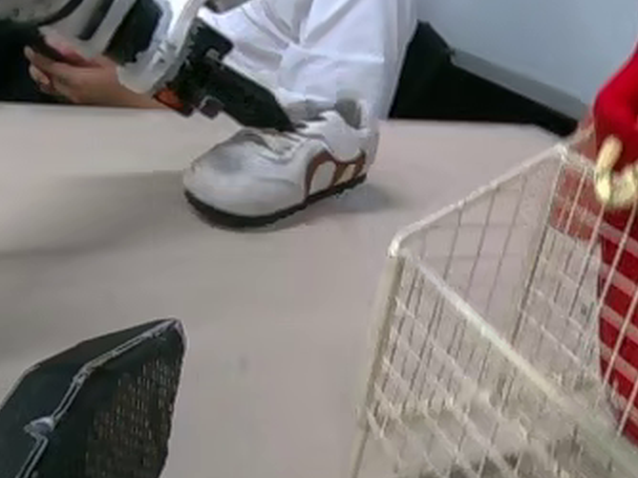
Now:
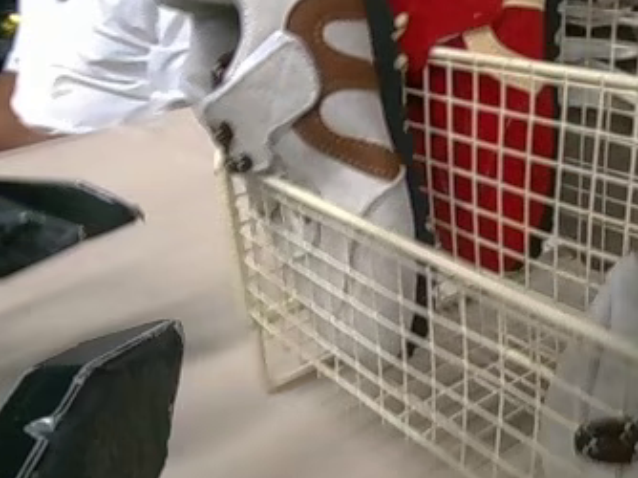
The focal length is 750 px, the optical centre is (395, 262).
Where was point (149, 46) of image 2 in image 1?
[289, 43]
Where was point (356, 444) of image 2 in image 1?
out of view
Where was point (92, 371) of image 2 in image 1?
on the gripper
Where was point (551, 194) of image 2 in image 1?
out of view
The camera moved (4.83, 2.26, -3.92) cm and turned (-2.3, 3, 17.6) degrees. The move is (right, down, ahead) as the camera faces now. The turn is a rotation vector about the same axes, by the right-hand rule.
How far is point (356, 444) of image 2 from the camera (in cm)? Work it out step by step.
Match in image 1: out of view, so can't triangulate
Depth ≈ 28.2 cm
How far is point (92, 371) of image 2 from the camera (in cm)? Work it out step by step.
Match in image 1: it moves with the camera, so can't triangulate
Depth ≈ 7.6 cm
